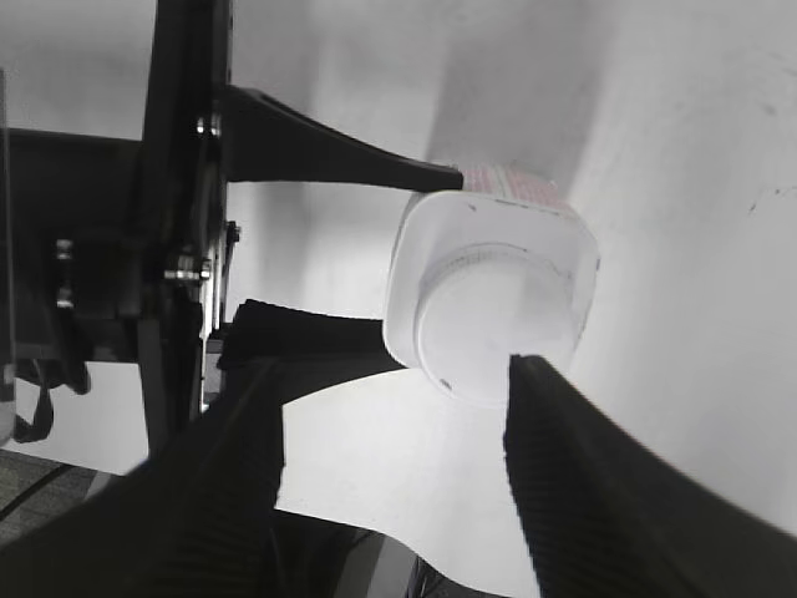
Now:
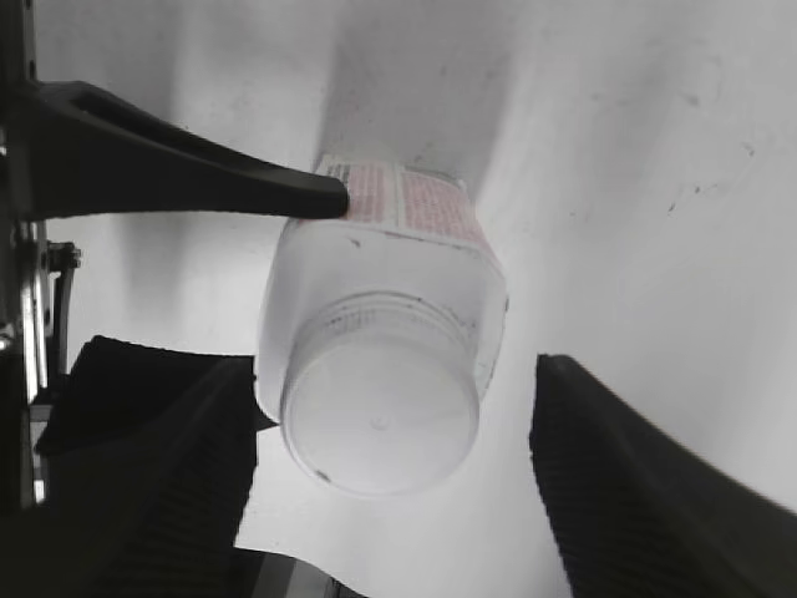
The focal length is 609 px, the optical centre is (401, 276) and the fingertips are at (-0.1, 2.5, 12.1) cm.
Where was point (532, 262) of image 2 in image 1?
[618, 261]
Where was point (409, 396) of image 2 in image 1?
[518, 318]
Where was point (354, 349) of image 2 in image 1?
[474, 278]
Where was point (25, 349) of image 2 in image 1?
[207, 294]
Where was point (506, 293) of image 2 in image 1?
[597, 253]
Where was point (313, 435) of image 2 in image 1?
[440, 349]
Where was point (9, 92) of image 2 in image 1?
[217, 89]
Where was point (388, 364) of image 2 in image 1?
[503, 289]
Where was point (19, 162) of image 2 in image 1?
[227, 140]
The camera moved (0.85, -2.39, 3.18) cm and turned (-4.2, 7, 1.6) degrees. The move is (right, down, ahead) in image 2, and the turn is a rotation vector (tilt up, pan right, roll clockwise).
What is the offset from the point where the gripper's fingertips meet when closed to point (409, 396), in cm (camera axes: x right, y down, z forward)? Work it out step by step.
Match in image 1: (518, 318)
Lens distortion: small
Corrected for the turn = (518, 318) rotated by (4.2, -7, -1.6) degrees = (443, 271)
Disparity in y = 271 - 396 = -125 px
Pixels from centre = 271 - 276 = -5 px
Depth = (focal length * move down - pixels from centre * move ahead) / disparity = (609 * (-2.39) - (-5) * 3.18) / (-125) = (-1455.51 - (-15.9)) / (-125) = -1439.61 / (-125) = 11.5 cm
Right of the camera = (x - centre x) * depth / focal length = (409 - 401) * 11.5 / 609 = 0.2 cm
Down from the camera = (y - centre y) * depth / focal length = (396 - 276) * 11.5 / 609 = 2.3 cm
Offset = (right, down, depth) - fingertips = (0.2, 2.3, 11.5) - (-0.1, 2.5, 12.1) = (0.3, -0.2, -0.6) cm
If I closed now, would that point be between the fingertips? yes
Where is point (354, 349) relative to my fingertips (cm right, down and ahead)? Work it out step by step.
Match in image 1: (474, 278)
Lens distortion: small
Corrected for the turn = (474, 278) rotated by (4.2, -7, -1.6) degrees = (399, 232)
Disparity in y = 232 - 349 = -117 px
Pixels from centre = 232 - 276 = -44 px
Depth = (focal length * move down - pixels from centre * move ahead) / disparity = (609 * (-2.39) - (-44) * 3.18) / (-117) = (-1455.51 - (-139.92)) / (-117) = -1315.59 / (-117) = 11.2 cm
Right of the camera = (x - centre x) * depth / focal length = (354 - 401) * 11.2 / 609 = -0.9 cm
Down from the camera = (y - centre y) * depth / focal length = (349 - 276) * 11.2 / 609 = 1.3 cm
Offset = (right, down, depth) - fingertips = (-0.9, 1.3, 11.2) - (-0.1, 2.5, 12.1) = (-0.8, -1.2, -0.9) cm
If I closed now, would that point be between the fingertips? maybe
